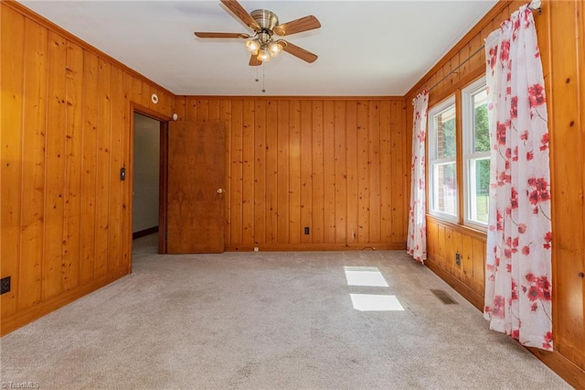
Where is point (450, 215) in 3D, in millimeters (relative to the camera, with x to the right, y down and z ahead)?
(1837, 240, 3037)

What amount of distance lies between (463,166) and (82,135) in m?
3.82

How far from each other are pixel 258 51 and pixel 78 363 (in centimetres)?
241

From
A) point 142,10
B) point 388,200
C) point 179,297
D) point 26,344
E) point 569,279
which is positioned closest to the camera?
point 569,279

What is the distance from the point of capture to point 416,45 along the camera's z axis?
103 inches

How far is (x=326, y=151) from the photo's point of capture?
4250 mm

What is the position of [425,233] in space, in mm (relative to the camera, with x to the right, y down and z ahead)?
(1728, 505, 3387)

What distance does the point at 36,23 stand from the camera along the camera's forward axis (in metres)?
2.14

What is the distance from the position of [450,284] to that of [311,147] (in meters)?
2.65

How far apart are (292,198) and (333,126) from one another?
4.40 ft

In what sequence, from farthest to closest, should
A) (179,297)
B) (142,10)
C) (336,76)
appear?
(336,76) > (179,297) > (142,10)

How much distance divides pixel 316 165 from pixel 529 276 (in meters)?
3.03

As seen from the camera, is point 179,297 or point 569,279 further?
point 179,297

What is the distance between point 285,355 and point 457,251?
2.08 meters

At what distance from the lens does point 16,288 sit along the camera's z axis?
1.99 m

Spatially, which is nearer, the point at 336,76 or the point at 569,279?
the point at 569,279

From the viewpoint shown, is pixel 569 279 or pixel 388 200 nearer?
pixel 569 279

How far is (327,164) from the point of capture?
14.0 feet

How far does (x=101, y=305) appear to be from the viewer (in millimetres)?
2352

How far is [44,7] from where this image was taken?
2.04 metres

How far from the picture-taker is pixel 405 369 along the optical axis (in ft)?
5.00

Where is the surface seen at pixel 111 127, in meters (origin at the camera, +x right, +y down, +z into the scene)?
(-2.05, -0.76, 2.95)

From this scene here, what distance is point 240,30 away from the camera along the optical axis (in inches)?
94.8
